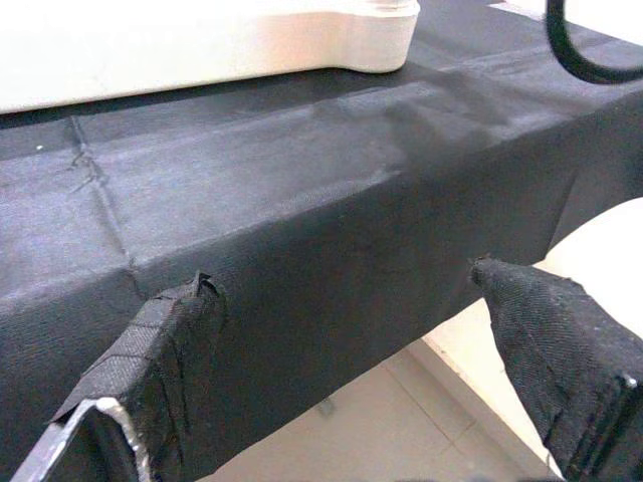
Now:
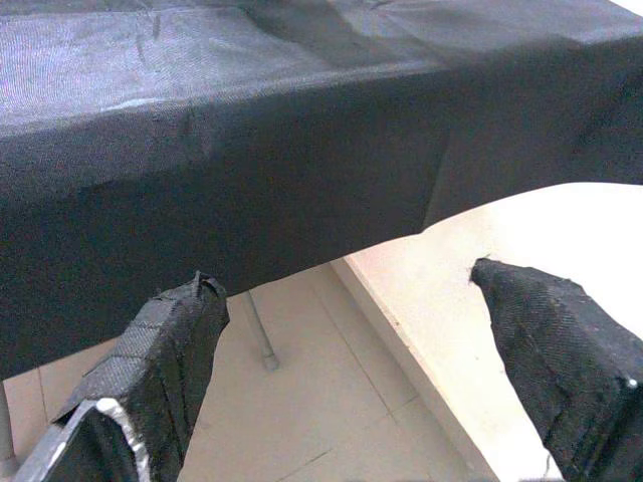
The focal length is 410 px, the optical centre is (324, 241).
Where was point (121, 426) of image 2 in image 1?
on the gripper
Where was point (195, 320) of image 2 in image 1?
on the gripper
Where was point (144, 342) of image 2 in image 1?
on the gripper
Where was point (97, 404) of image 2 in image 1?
on the gripper
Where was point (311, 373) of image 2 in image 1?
[368, 413]
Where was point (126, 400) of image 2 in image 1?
on the gripper
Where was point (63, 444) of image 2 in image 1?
on the gripper
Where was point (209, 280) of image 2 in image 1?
on the gripper
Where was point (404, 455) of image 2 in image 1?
out of view
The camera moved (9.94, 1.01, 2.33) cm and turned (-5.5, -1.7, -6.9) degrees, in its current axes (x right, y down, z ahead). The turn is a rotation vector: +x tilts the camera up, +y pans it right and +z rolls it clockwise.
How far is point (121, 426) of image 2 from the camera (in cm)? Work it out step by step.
Match in image 1: it moves with the camera, so can't triangulate
Depth by eye ≈ 6.0 cm
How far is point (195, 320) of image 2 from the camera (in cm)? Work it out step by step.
Match in image 1: it moves with the camera, so can't triangulate
Depth by eye ≈ 8.3 cm
